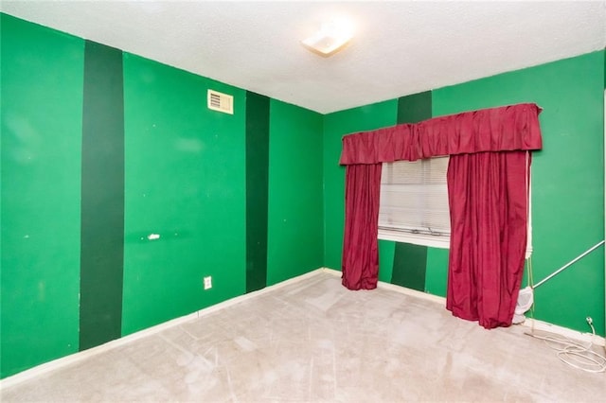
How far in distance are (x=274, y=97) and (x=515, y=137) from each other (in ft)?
8.15

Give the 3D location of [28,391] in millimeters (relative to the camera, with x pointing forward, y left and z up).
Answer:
(1654, 1688, -1169)

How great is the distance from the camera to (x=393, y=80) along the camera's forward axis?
2.69 m

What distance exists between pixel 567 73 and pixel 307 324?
121 inches

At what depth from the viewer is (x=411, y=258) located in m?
3.14

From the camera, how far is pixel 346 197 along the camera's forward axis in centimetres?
359

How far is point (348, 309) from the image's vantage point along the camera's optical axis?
277 centimetres

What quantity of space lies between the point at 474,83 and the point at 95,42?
3.33m

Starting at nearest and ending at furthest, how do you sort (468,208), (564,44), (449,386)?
(449,386) → (564,44) → (468,208)

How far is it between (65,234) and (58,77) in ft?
3.62

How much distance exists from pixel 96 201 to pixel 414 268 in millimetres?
3153

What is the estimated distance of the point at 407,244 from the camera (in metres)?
3.17

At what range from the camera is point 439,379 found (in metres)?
1.74

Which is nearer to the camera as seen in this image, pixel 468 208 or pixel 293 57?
pixel 293 57

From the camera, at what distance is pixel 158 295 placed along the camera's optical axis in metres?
2.37

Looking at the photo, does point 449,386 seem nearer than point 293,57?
Yes

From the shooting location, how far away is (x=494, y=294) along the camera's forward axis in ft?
7.95

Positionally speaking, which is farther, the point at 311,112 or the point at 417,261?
the point at 311,112

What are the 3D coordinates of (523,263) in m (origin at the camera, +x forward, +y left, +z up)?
(2.36, -1.94, -0.55)

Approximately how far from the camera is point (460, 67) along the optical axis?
2396mm

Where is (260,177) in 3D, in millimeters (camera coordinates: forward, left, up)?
(3162, 496, 284)

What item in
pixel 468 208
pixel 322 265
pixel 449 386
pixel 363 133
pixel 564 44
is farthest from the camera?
pixel 322 265

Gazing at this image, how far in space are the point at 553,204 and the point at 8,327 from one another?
13.7 ft
